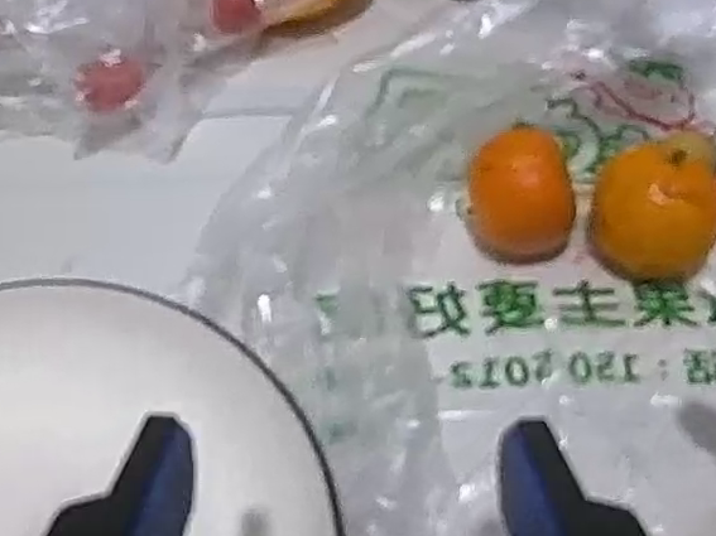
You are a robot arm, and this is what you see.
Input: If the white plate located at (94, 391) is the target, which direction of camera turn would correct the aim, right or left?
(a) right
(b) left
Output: b
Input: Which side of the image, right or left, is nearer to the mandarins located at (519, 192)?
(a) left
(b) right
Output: b
